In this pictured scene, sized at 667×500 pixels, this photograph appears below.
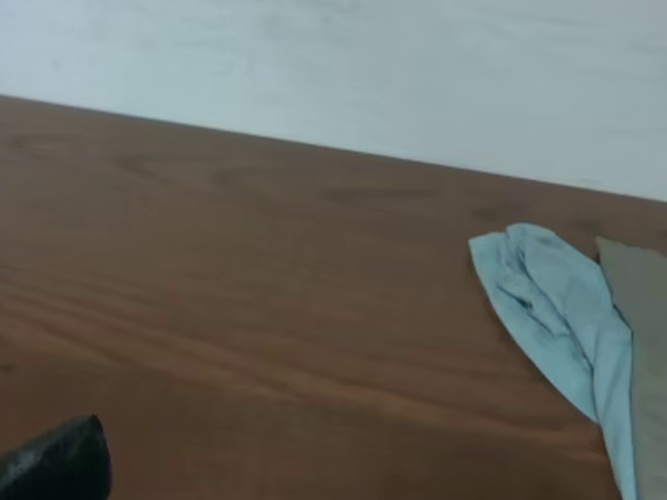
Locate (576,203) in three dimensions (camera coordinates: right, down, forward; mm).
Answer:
(231, -44, 555)

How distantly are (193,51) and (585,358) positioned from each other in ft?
1.559

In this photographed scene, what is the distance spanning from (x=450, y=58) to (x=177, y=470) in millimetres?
425

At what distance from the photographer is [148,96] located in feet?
2.160

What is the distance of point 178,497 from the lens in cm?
28.3

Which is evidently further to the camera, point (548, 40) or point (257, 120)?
point (257, 120)

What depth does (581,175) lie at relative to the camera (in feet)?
1.877

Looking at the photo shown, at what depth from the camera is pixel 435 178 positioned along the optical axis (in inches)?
22.99

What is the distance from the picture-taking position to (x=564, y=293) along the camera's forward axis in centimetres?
39.5

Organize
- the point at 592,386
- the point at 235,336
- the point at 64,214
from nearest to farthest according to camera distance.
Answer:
1. the point at 592,386
2. the point at 235,336
3. the point at 64,214

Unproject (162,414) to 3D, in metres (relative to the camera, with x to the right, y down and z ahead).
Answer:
(-0.086, 0.084, 0.323)

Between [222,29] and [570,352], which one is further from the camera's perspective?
[222,29]

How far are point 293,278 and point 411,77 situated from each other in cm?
25.4

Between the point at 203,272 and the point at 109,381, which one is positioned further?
the point at 203,272

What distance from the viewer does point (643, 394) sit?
30.7 cm

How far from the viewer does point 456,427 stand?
0.319 m

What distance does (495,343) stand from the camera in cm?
37.9

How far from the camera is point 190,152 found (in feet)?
1.979

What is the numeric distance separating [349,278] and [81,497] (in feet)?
1.127

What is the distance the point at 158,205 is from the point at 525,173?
1.123ft

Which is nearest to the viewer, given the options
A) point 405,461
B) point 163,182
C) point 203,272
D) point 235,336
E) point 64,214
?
point 405,461

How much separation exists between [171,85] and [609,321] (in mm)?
490

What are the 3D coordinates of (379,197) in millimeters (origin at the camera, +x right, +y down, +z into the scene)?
(42, -47, 543)
